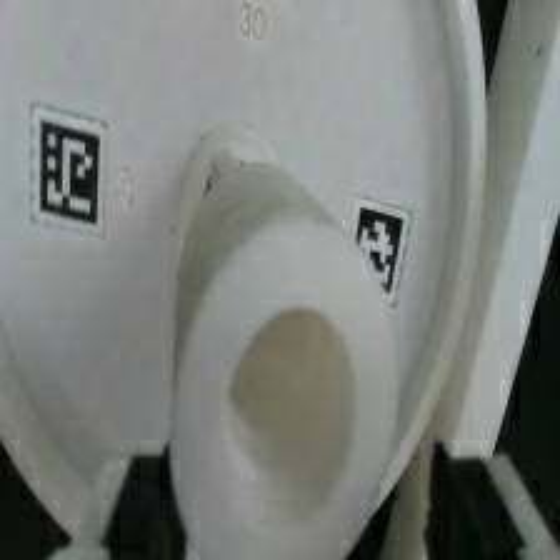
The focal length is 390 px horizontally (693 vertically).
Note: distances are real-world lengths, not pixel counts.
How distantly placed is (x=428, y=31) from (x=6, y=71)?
0.526 feet

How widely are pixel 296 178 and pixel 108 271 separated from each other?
3.14 inches

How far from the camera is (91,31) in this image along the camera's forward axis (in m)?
0.144

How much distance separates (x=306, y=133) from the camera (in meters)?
0.162

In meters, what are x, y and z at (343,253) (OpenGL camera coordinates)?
(0.013, 0.003, -0.083)

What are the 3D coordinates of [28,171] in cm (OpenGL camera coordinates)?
(-9.7, 2.2, -15.0)

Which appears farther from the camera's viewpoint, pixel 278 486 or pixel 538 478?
pixel 538 478

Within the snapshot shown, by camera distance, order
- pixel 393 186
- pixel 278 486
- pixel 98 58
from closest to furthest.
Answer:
pixel 278 486
pixel 98 58
pixel 393 186

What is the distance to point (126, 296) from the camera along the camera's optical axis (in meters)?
0.165

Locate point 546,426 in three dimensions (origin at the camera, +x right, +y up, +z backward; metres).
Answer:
(0.141, -0.046, -0.212)

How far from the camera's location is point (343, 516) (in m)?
0.095

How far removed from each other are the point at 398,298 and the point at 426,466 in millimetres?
50

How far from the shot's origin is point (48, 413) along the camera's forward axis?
16.9cm

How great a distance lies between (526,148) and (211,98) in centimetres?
12.5

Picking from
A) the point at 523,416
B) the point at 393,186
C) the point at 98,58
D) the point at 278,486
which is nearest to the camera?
the point at 278,486

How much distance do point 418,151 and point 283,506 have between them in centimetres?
11.4

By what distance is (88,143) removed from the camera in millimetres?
151

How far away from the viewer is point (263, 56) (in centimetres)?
15.4

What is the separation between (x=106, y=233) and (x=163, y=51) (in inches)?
1.86

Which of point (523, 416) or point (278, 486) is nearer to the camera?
point (278, 486)

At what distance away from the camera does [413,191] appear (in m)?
0.174

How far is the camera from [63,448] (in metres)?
0.173
